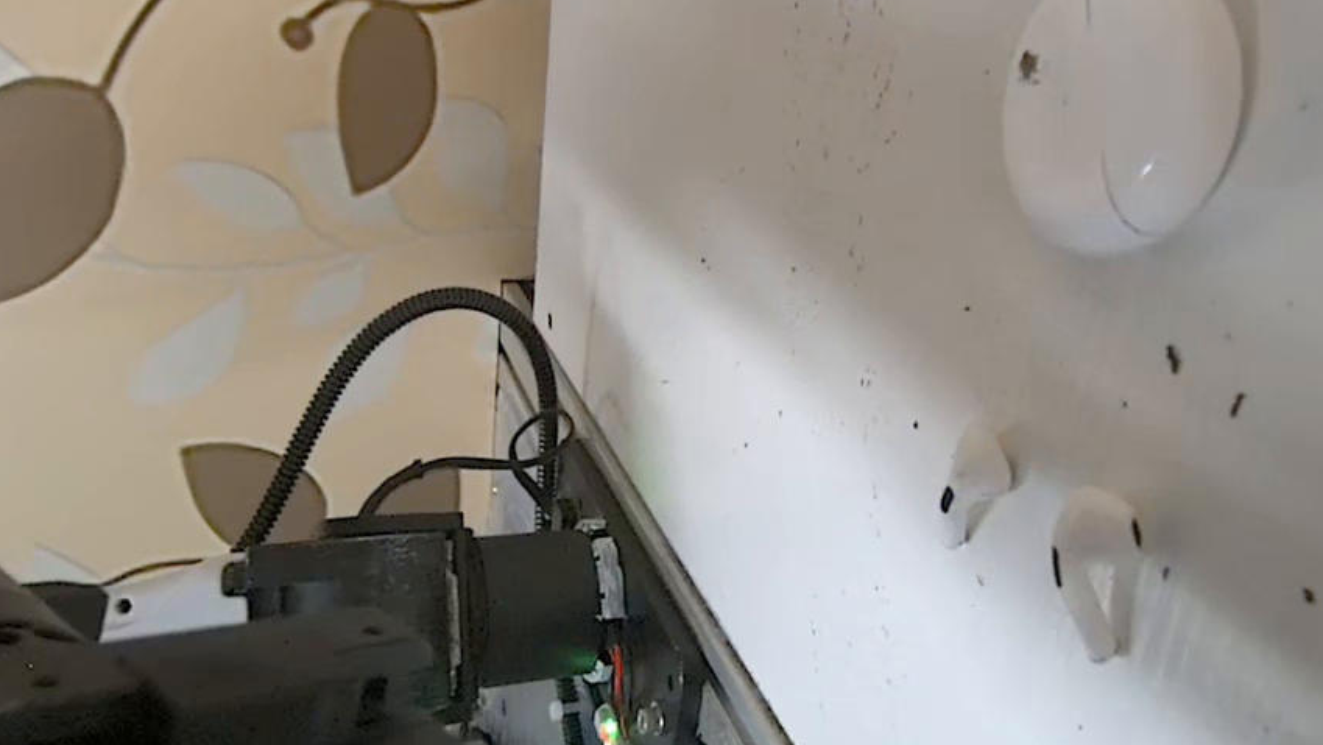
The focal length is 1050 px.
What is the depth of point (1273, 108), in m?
0.173
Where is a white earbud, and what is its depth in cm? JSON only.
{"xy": [1099, 543], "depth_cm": 19.9}
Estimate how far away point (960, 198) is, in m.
0.251
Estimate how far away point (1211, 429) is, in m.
0.186
